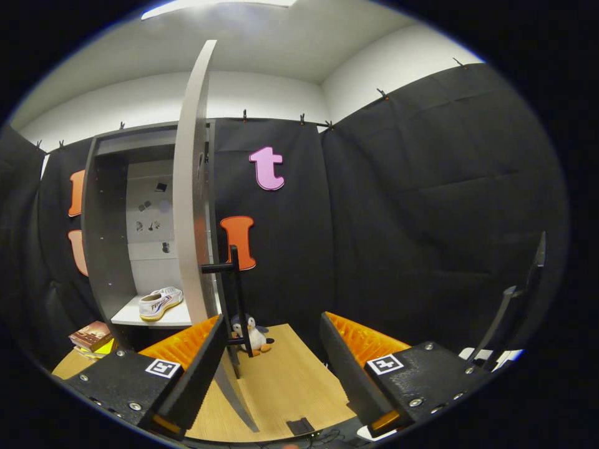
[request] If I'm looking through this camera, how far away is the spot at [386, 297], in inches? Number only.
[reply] 33.8
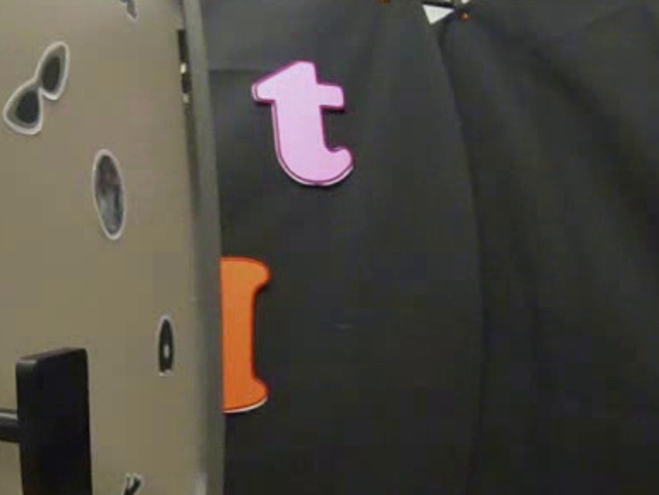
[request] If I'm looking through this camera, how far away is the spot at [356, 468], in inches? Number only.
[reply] 40.6
